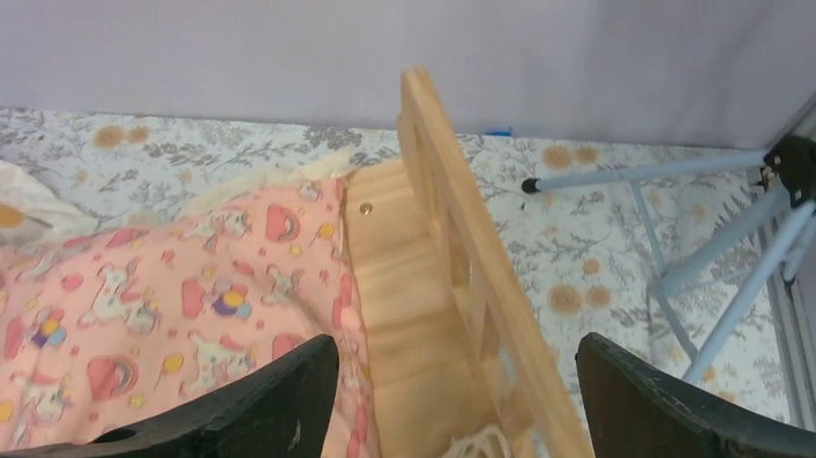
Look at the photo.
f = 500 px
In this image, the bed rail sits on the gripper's right.
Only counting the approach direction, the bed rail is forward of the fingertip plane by 3.4 cm.
